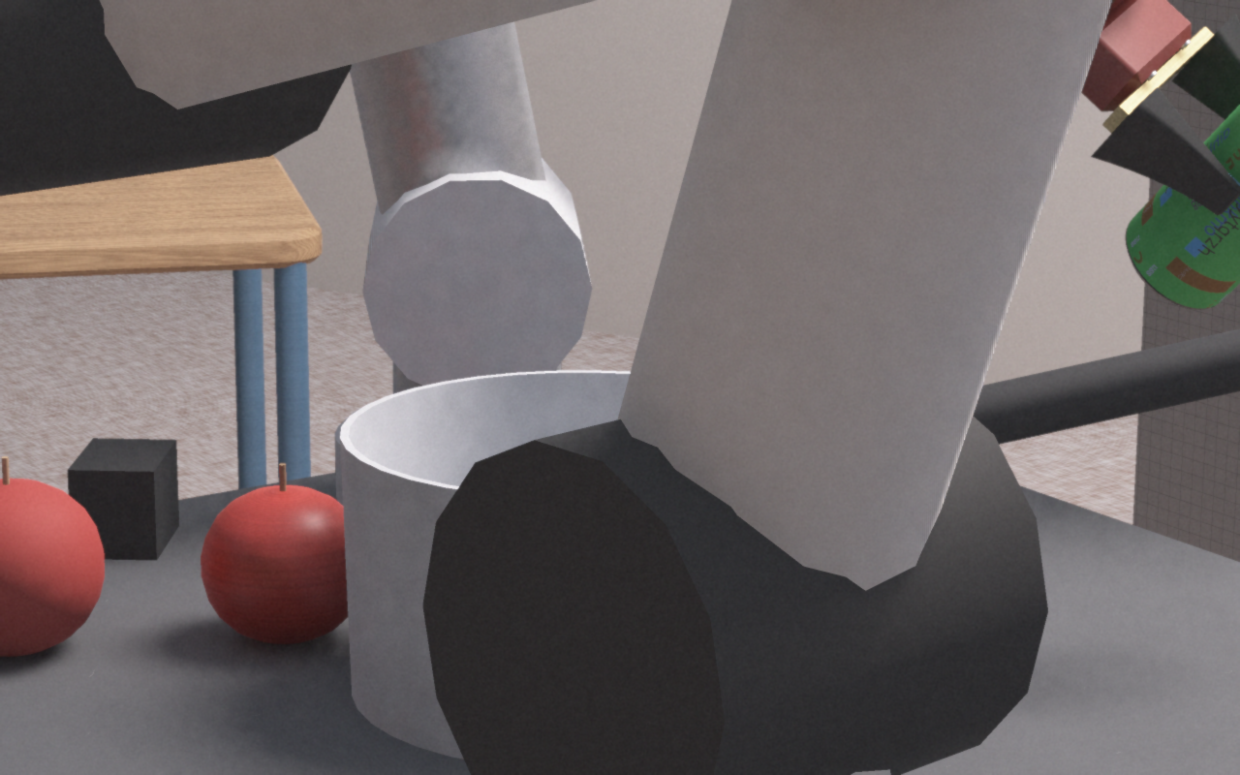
camera proximity the spot at pixel (592, 234) vs the spot at pixel (443, 451): spot at pixel (443, 451)
real distance the spot at pixel (575, 184) to the block @ (129, 494) (m): 2.963
the block @ (129, 494) z distance from camera (m): 1.239
